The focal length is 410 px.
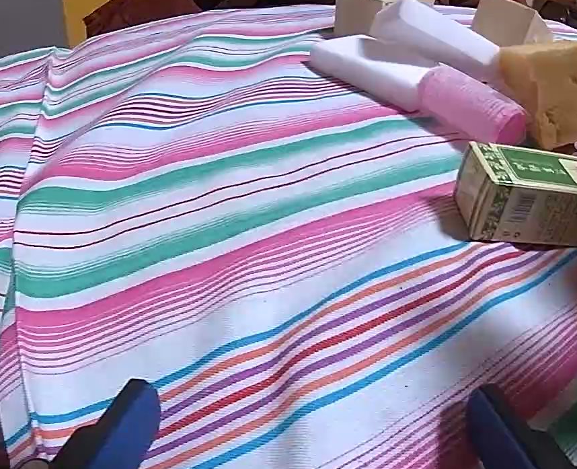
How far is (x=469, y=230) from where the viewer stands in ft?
0.52

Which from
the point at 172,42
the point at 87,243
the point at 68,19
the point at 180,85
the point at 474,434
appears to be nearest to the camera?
the point at 474,434

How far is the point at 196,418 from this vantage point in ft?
0.35

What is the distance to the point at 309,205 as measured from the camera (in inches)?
6.86

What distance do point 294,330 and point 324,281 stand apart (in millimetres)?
23

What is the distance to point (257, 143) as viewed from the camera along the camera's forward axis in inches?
8.35

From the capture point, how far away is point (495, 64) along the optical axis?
0.22m

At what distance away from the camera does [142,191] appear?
18.0 cm

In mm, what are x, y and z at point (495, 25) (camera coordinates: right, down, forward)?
(171, -181, 286)

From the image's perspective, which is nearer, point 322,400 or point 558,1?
point 322,400

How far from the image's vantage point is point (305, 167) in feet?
0.64

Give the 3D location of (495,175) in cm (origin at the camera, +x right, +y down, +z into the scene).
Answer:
(7.8, -2.3, 14.1)

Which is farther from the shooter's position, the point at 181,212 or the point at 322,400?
the point at 181,212

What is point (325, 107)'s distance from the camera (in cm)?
24.7

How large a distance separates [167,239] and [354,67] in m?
0.18

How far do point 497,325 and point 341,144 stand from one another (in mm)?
123

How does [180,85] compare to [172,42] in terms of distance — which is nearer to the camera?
[180,85]

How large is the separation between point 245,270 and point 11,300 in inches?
3.52

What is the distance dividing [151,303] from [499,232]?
0.449ft

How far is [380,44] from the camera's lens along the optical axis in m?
0.28

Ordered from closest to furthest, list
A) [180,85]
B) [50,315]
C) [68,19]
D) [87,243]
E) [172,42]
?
[50,315]
[87,243]
[180,85]
[172,42]
[68,19]

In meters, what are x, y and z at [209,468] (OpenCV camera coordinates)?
(-0.022, 0.061, 0.095)

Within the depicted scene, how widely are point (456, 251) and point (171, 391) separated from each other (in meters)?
0.12
